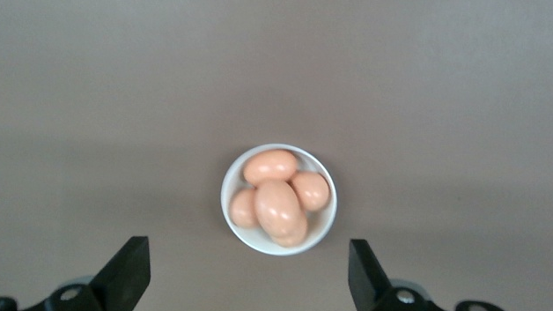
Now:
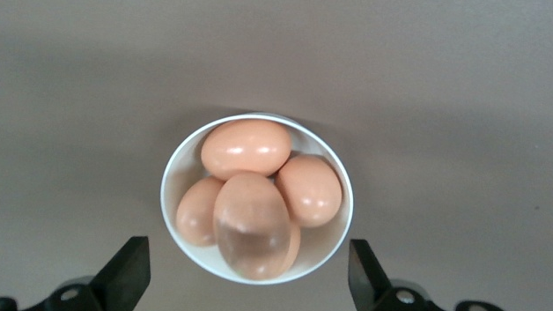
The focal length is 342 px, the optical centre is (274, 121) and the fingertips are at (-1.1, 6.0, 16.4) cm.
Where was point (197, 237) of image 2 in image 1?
[245, 222]
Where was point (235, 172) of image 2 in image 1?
[265, 180]
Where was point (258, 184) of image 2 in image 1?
[280, 185]
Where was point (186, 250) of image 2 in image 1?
[237, 234]
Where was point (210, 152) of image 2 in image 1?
[248, 170]
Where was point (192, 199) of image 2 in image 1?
[239, 200]
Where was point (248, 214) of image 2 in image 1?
[275, 201]
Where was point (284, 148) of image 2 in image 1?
[293, 165]
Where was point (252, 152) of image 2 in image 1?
[274, 168]
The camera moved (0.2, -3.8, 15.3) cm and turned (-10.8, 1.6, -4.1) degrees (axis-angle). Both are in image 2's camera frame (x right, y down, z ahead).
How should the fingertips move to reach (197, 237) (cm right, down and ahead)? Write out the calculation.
In image 1: (245, 222)
Lens distortion: small
Corrected for the turn = (245, 222) rotated by (10.8, -1.6, 4.1) degrees = (232, 153)
Shift in y = 153 - 237 = -84 px
Pixels from centre = 153 - 121 = 32 px
Depth = (focal length * move down - pixels from centre * move ahead) / shift = (342 * (-3.8) - 32 * 15.3) / (-84) = (-1299.6 - 489.6) / (-84) = -1789.2 / (-84) = 21.3 cm
Right of the camera = (x - centre x) * depth / focal length = (197 - 274) * 21.3 / 342 = -4.8 cm
Down from the camera = (y - centre y) * depth / focal length = (237 - 121) * 21.3 / 342 = 7.2 cm
Offset = (right, down, depth) - fingertips = (-4.8, 7.2, 21.3) - (-1.1, 6.0, 16.4) = (-3.7, 1.2, 4.9) cm
Between the fingers? no
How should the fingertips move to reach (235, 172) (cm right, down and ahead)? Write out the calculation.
In image 1: (265, 180)
Lens distortion: small
Corrected for the turn = (265, 180) rotated by (10.8, -1.6, 4.1) degrees = (254, 114)
Shift in y = 114 - 172 = -58 px
Pixels from centre = 114 - 121 = -7 px
Depth = (focal length * move down - pixels from centre * move ahead) / shift = (342 * (-3.8) - (-7) * 15.3) / (-58) = (-1299.6 - (-107.1)) / (-58) = -1192.5 / (-58) = 20.6 cm
Right of the camera = (x - centre x) * depth / focal length = (235 - 274) * 20.6 / 342 = -2.3 cm
Down from the camera = (y - centre y) * depth / focal length = (172 - 121) * 20.6 / 342 = 3.1 cm
Offset = (right, down, depth) - fingertips = (-2.3, 3.1, 20.6) - (-1.1, 6.0, 16.4) = (-1.2, -2.9, 4.2) cm
Between the fingers? no
